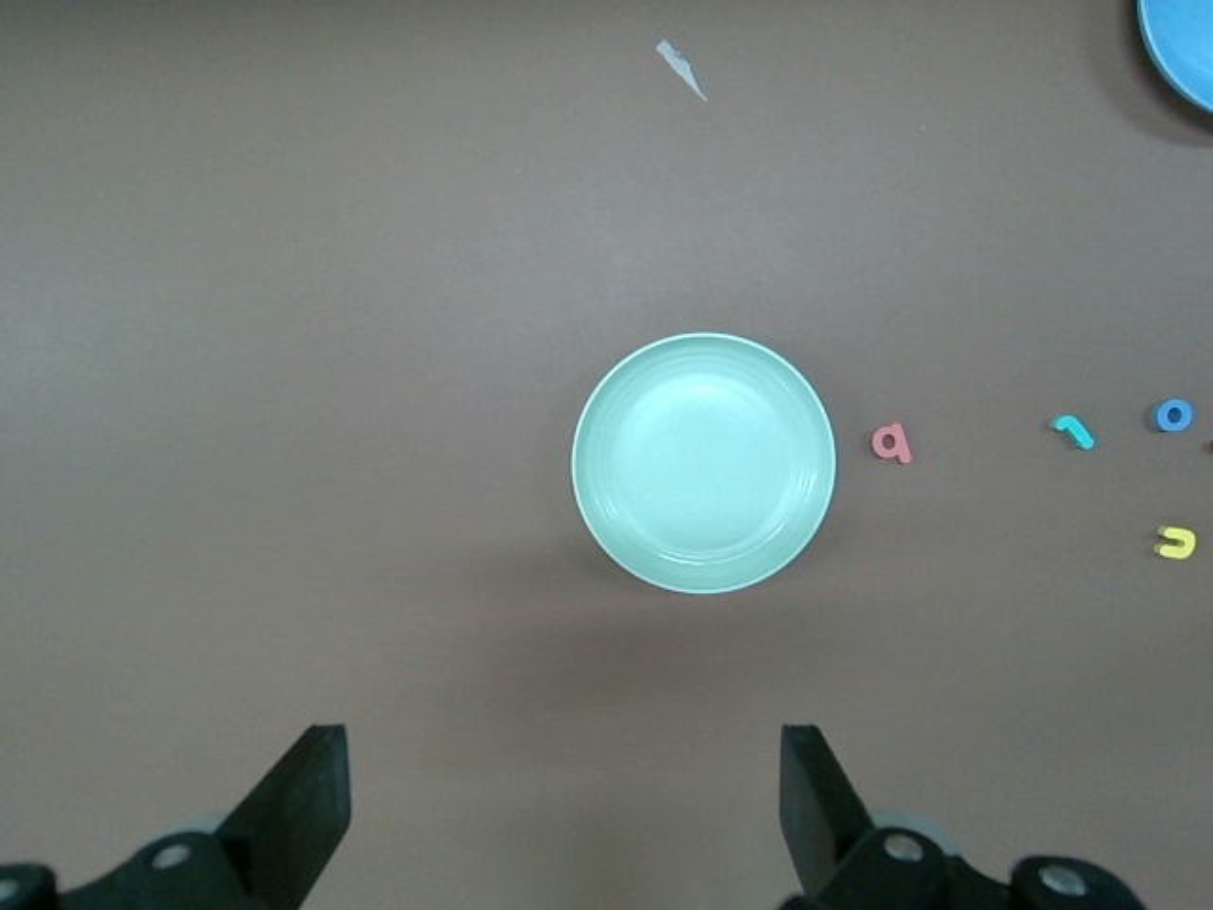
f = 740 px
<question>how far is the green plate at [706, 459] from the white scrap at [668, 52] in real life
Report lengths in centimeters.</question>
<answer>30.4</answer>
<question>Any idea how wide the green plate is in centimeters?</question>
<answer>19.5</answer>
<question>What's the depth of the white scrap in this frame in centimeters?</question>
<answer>54.0</answer>
